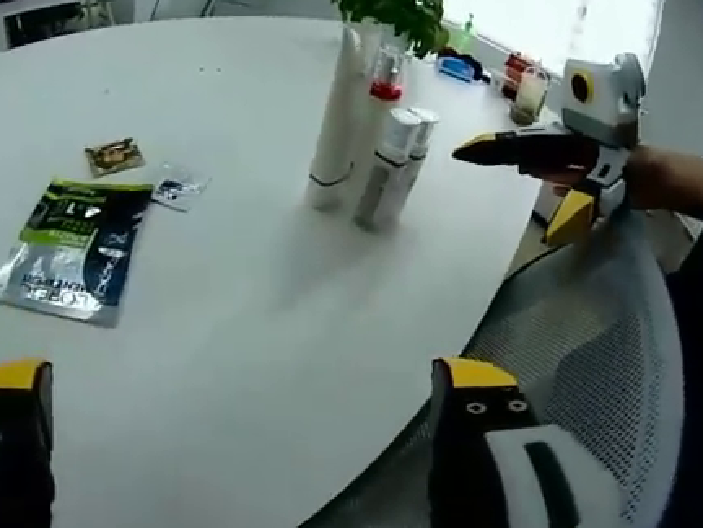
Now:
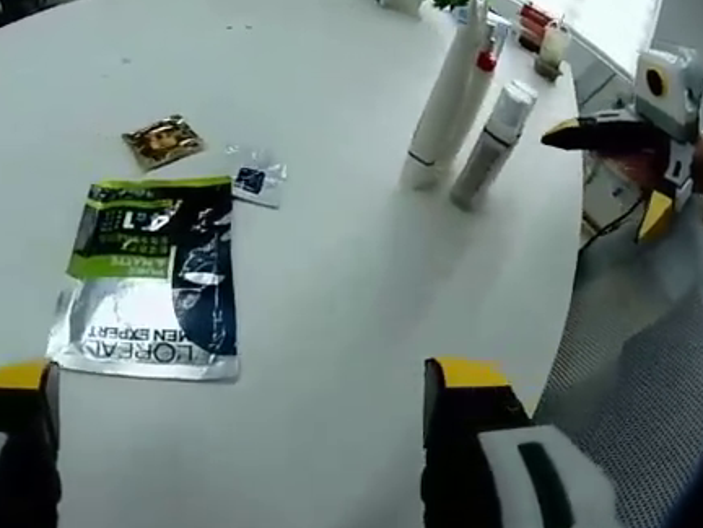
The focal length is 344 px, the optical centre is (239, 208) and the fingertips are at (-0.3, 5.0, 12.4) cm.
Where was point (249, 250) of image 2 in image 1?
[155, 241]
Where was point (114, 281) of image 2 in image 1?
[48, 246]
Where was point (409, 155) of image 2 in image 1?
[310, 177]
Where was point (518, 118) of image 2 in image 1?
[407, 139]
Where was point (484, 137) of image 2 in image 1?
[375, 159]
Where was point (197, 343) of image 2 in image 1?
[92, 294]
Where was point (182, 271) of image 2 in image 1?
[97, 246]
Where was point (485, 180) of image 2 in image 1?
[383, 201]
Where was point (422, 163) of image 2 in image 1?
[320, 184]
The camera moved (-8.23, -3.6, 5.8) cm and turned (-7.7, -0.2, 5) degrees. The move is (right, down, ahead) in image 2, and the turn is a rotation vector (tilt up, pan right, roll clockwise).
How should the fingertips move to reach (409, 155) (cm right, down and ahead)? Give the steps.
In image 1: (310, 177)
Lens distortion: too large to triangulate
Depth by eye ≈ 27.5 cm
Right of the camera ≈ 15.0 cm
Down from the camera ≈ -4.6 cm
From the fingertips = (right, down, depth) - fingertips = (15.0, -4.6, 27.5) - (-0.3, 5.0, 12.4) = (15.3, -9.6, 15.1) cm
Between the fingers? no
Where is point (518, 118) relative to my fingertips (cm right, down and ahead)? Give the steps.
In image 1: (407, 139)
Lens distortion: too large to triangulate
Depth by eye ≈ 19.6 cm
Right of the camera ≈ 21.8 cm
Down from the camera ≈ -7.0 cm
From the fingertips = (right, down, depth) - fingertips = (21.8, -7.0, 19.6) - (-0.3, 5.0, 12.4) = (22.1, -12.0, 7.2) cm
Between the fingers? no
